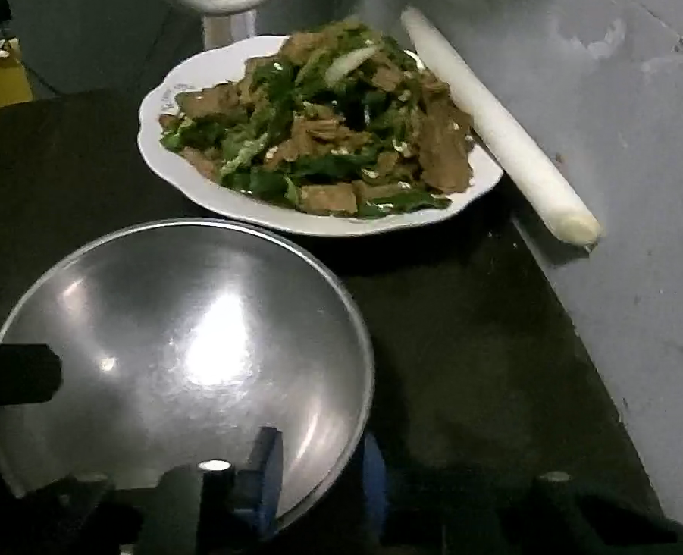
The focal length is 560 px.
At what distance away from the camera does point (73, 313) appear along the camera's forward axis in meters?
0.183

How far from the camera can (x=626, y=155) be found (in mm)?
215

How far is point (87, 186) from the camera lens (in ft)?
0.985

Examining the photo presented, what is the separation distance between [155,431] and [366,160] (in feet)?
0.506

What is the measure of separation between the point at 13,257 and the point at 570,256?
286 millimetres

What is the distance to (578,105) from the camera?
9.43 inches

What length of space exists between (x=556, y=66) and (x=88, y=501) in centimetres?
26.7

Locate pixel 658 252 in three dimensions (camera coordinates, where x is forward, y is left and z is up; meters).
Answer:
(0.203, -0.129, 0.012)

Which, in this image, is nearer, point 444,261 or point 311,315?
point 311,315

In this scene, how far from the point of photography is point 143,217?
11.24 inches

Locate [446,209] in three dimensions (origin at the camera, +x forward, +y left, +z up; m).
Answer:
(0.255, -0.048, 0.031)

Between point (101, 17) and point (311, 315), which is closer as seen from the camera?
point (311, 315)

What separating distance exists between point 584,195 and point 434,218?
7.5cm

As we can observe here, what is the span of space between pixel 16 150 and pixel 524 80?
1.037 feet

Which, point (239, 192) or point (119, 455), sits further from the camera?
point (239, 192)

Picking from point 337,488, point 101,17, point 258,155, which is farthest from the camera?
point 101,17

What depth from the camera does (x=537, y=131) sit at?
0.911 feet

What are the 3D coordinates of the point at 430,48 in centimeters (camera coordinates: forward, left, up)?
(33.7, -5.8, 14.7)

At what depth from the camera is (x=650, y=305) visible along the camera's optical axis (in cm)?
21.1

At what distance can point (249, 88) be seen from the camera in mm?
275

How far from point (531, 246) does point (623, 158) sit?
0.282ft

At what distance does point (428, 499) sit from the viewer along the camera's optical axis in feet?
0.288

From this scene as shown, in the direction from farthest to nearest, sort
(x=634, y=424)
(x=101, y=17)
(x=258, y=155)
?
(x=101, y=17) → (x=258, y=155) → (x=634, y=424)
